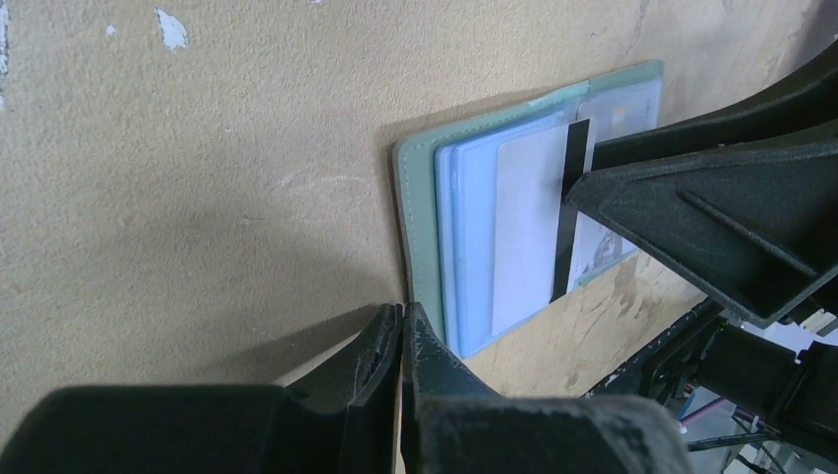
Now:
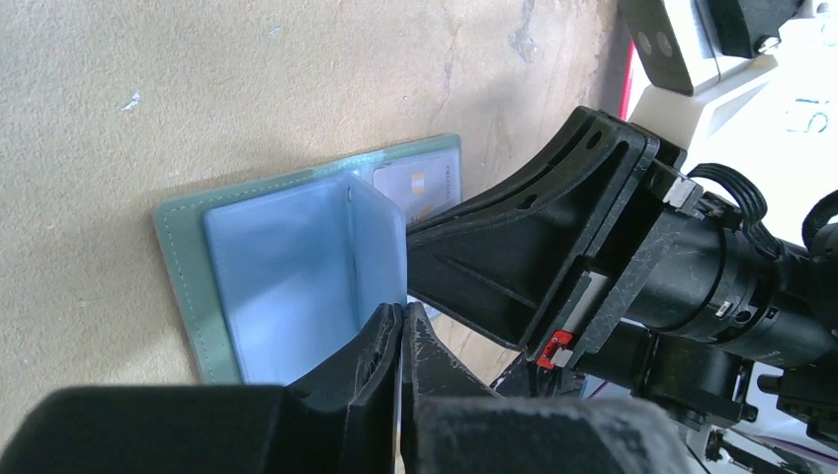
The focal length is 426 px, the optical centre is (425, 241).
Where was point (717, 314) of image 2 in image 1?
out of view
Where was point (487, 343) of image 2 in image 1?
[609, 334]
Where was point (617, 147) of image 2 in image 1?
out of view
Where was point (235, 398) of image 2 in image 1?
on the gripper
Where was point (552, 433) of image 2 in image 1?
on the gripper
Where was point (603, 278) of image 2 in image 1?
out of view
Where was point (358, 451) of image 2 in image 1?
on the gripper
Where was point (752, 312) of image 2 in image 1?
out of view
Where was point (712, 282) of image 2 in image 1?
out of view
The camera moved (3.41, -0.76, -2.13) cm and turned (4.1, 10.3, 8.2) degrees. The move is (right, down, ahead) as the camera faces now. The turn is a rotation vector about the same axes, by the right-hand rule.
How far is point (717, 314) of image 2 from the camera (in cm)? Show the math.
Match in image 1: out of view, so can't triangulate
Depth by eye ≈ 17.0 cm
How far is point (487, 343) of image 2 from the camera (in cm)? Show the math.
Match in image 1: (609, 334)
Lens distortion: small
With the camera's turn undone = (609, 334) rotated by (-4.1, -10.3, -8.2) degrees = (539, 339)
Shift in x = 539 - 487 = 52 px
Pixels from centre = 539 - 425 = 114 px
Depth = (focal length * move right - pixels from centre * move ahead) / shift = (426 * 3.41 - 114 * (-2.13)) / 52 = (1452.66 - (-242.82)) / 52 = 1695.48 / 52 = 32.6 cm
